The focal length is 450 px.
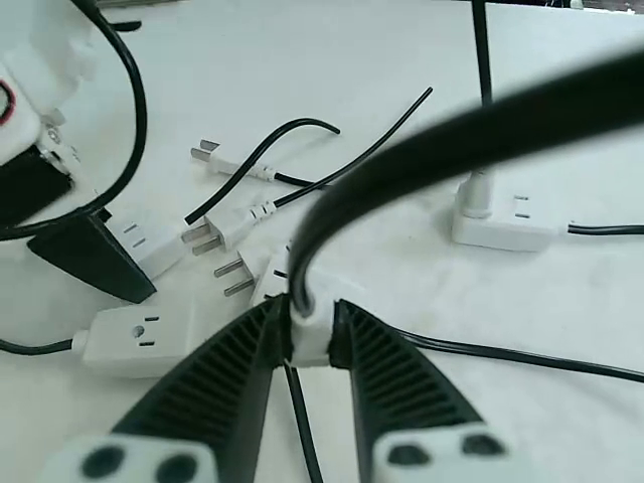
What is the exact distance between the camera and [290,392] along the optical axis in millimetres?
209

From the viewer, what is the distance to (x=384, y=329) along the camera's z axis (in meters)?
0.112

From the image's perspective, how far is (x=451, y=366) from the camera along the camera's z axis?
214mm

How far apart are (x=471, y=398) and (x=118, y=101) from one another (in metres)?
0.301

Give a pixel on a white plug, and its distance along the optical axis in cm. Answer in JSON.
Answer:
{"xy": [309, 337], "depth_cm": 12.4}

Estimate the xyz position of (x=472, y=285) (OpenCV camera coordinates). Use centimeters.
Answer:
(7.5, 2.3, 23.9)

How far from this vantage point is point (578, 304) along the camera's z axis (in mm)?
233

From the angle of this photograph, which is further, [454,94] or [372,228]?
[454,94]

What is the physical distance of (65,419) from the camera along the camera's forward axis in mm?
204

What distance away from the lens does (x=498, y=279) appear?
241 mm

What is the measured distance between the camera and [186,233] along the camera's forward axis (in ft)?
0.851

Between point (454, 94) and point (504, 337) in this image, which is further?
point (454, 94)

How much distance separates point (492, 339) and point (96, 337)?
0.617 feet

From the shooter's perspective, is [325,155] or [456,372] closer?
[456,372]

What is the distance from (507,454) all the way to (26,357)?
230 millimetres

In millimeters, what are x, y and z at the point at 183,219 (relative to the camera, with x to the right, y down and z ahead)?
(-86, -13, 265)

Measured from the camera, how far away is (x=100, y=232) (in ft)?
0.624
